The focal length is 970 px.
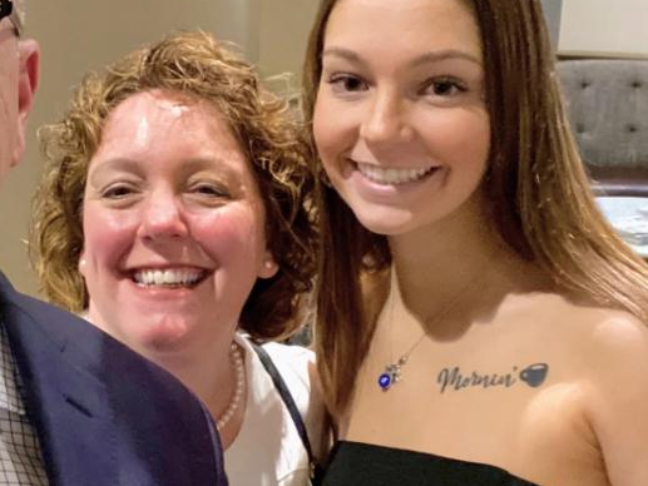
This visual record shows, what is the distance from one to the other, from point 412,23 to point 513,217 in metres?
0.29

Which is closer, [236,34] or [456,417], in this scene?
[456,417]

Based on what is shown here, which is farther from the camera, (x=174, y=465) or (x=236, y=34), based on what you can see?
(x=236, y=34)

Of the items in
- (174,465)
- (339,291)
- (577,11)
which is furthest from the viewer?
(577,11)

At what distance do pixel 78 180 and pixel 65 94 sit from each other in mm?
552

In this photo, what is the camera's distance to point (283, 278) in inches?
57.7

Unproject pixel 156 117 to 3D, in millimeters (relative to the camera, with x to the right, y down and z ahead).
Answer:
(-214, -160, 1218)

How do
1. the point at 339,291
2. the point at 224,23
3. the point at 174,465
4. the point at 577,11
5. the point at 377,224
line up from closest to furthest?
the point at 174,465 < the point at 377,224 < the point at 339,291 < the point at 224,23 < the point at 577,11

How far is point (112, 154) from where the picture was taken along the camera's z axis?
3.95 feet

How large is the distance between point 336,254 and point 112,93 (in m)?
0.40

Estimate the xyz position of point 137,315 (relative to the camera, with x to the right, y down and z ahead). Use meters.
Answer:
(-0.23, 0.09, 1.17)

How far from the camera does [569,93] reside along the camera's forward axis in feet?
18.3

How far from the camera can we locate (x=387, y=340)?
1.40m

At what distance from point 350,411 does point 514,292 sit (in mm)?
291

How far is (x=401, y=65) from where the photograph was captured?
1.16 meters

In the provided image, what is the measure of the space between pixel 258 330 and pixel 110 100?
426 mm

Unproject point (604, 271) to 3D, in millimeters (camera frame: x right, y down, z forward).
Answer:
(336, 35, 1229)

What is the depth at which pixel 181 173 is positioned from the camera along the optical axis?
1.20 metres

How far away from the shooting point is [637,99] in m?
5.52

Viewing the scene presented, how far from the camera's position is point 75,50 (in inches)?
69.2

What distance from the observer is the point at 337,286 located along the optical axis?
142 cm

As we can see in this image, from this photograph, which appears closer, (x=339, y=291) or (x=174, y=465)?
(x=174, y=465)

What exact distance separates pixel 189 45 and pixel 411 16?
32 centimetres
